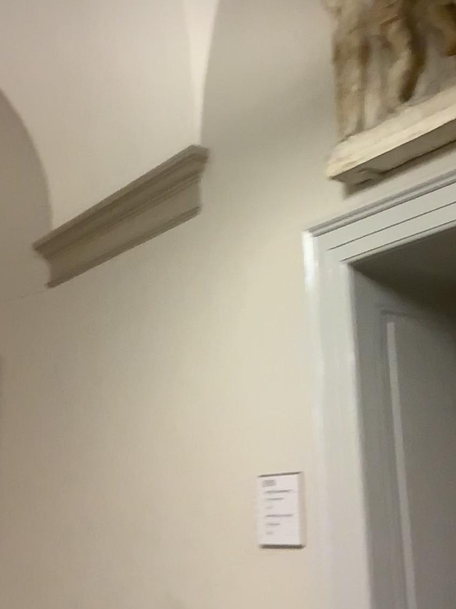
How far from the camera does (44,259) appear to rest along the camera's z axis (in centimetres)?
450

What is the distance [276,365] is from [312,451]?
35 cm

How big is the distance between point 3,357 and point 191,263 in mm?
1618

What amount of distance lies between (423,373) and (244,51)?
1.45 m

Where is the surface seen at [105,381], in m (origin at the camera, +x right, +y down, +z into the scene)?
(-0.54, 0.34, 3.90)

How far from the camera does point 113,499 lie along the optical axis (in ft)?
12.2

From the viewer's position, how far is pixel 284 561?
8.95 ft

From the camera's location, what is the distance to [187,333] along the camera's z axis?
3381 mm

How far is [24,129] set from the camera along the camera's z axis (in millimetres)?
4733

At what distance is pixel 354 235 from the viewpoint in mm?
2568

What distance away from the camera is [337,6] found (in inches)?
104

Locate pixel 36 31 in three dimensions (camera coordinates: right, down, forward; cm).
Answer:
(-97, -137, 432)

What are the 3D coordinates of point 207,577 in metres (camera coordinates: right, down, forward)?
(-0.07, 0.93, 3.07)

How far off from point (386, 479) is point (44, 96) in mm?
2861

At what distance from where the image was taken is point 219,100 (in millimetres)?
3453

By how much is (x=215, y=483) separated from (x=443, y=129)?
149cm

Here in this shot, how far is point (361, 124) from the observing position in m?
2.57
